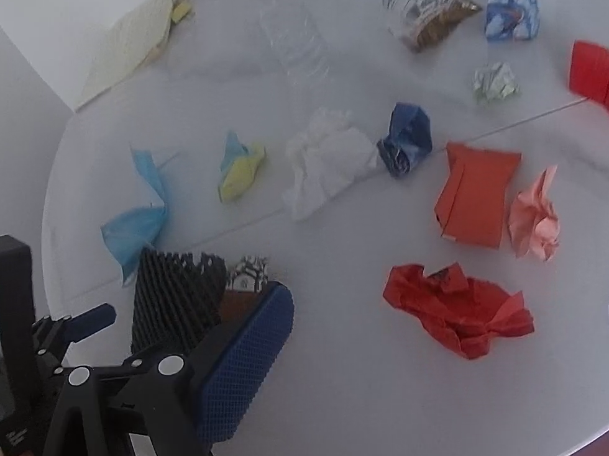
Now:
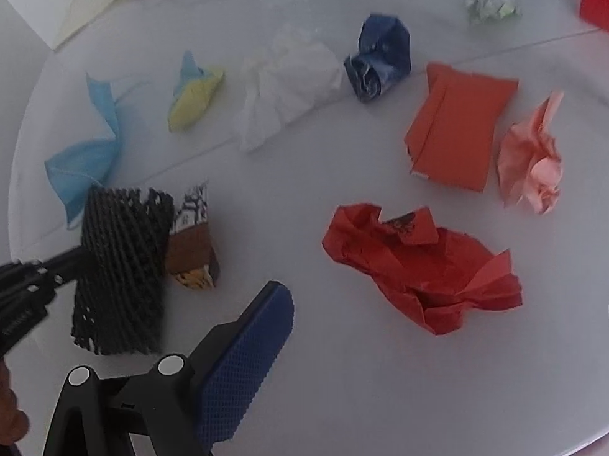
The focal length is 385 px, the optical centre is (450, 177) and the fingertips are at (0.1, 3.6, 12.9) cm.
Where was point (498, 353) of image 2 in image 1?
[517, 371]
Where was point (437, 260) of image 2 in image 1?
[469, 302]
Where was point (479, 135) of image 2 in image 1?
[493, 203]
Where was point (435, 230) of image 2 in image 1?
[465, 280]
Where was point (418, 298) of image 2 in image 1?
[455, 332]
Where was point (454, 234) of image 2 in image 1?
[479, 282]
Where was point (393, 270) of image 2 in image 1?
[440, 311]
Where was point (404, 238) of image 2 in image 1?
[444, 287]
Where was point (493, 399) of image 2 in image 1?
[516, 407]
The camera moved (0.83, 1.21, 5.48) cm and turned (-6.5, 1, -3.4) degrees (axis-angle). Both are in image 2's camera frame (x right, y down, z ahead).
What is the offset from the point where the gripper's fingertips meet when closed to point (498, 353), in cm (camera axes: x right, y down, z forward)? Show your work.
In image 1: (517, 371)
Lens distortion: too large to triangulate
Depth by eye ≈ 17.0 cm
Right of the camera ≈ 2.3 cm
Down from the camera ≈ 8.5 cm
Offset = (right, down, depth) - fingertips = (2.3, 8.5, 17.0) - (0.1, 3.6, 12.9) = (2.2, 4.9, 4.1) cm
Between the fingers? no
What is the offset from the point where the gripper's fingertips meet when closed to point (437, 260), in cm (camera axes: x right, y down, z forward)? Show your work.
In image 1: (469, 302)
Lens distortion: small
With the camera's turn undone = (469, 302) rotated by (6.5, -1, 3.4) degrees = (456, 256)
Disparity in x = 456 - 437 = 19 px
Pixels from centre = 456 - 450 = 6 px
Depth = (focal length * move right - pixels from centre * move ahead) / disparity = (385 * 0.83 - 6 * 5.48) / 19 = (319.55 - 32.88) / 19 = 286.67 / 19 = 15.1 cm
Right of the camera = (x - centre x) * depth / focal length = (437 - 450) * 15.1 / 385 = -0.5 cm
Down from the camera = (y - centre y) * depth / focal length = (260 - 177) * 15.1 / 385 = 3.3 cm
Offset = (right, down, depth) - fingertips = (-0.5, 3.3, 15.1) - (0.1, 3.6, 12.9) = (-0.6, -0.3, 2.2) cm
Between the fingers? no
